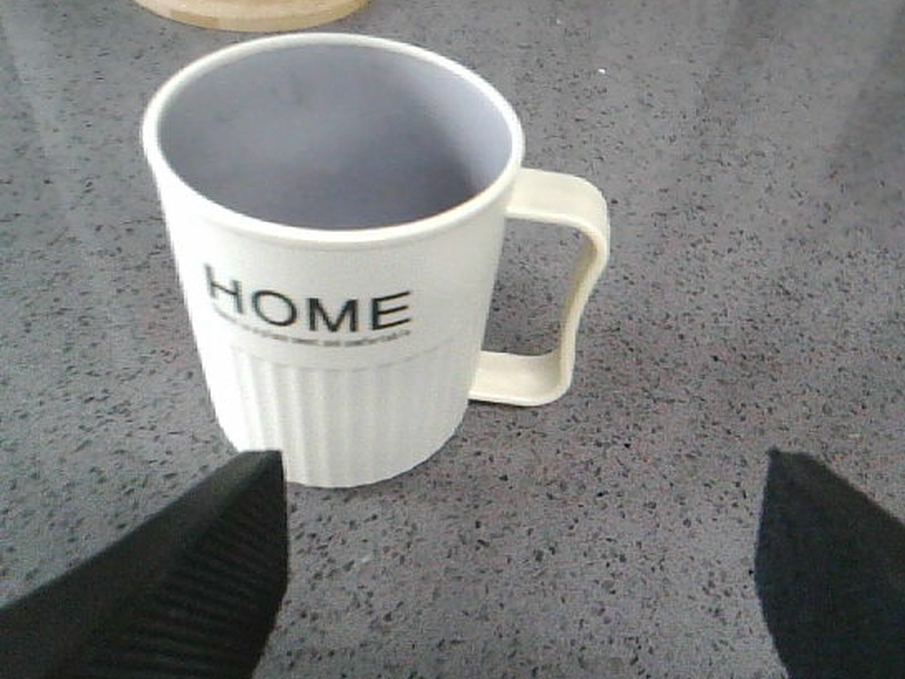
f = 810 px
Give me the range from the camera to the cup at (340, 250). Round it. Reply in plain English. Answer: It's about 6 inches away.
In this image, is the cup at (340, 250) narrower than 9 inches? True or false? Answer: true
